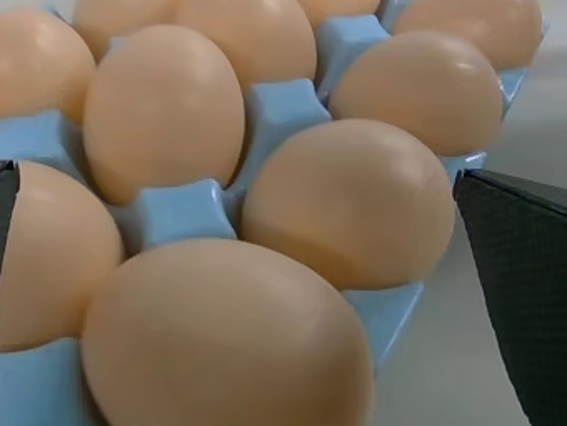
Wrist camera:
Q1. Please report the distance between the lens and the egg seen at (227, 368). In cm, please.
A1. 10.0 cm

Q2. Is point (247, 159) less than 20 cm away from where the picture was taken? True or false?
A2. true

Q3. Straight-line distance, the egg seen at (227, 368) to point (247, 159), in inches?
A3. 2.9 in

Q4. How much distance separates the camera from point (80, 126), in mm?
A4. 166 mm

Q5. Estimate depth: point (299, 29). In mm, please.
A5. 187 mm

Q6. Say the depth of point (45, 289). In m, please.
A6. 0.120 m

